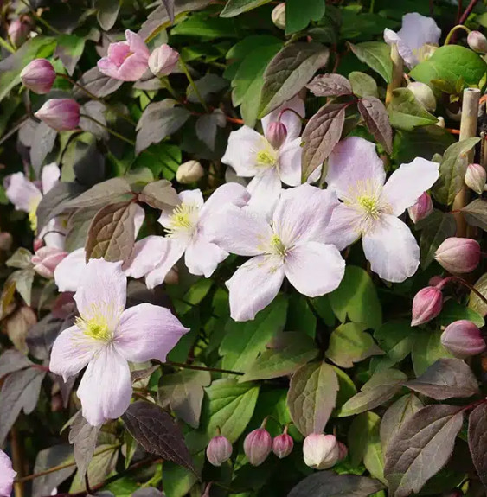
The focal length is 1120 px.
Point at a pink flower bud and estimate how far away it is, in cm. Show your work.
Position in the image: (60, 114)
Endpoints: (35, 112), (79, 115)
Apparent size = √((79 − 35)² + (115 − 112)²) = 44 px
True size ≈ 2.0 cm
Depth = focal length × true size ÷ apparent size = 1120 × 2.0 ÷ 44 = 50.9 cm
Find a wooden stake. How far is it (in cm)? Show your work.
Position in the image: (466, 133)
Endpoints: (459, 235), (471, 88)
Apparent size = √((471 − 459)² + (235 − 88)²) = 147 px
True size ≈ 5.8 cm
Depth = focal length × true size ÷ apparent size = 1120 × 5.8 ÷ 147 = 44.2 cm
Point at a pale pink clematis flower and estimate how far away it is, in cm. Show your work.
Position in the image: (110, 340)
Endpoints: (94, 425), (120, 263)
Apparent size = √((120 − 94)² + (425 − 263)²) = 164 px
True size ≈ 6.3 cm
Depth = focal length × true size ÷ apparent size = 1120 × 6.3 ÷ 164 = 43.0 cm
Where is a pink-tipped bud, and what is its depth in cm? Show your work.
Position in the image: (458, 255)
Endpoints: (434, 255), (479, 255)
Apparent size = 479 − 434 = 45 px
True size ≈ 1.7 cm
Depth = focal length × true size ÷ apparent size = 1120 × 1.7 ÷ 45 = 42.3 cm
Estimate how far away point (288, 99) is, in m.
0.472
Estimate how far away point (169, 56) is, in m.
0.475
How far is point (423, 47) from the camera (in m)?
0.490
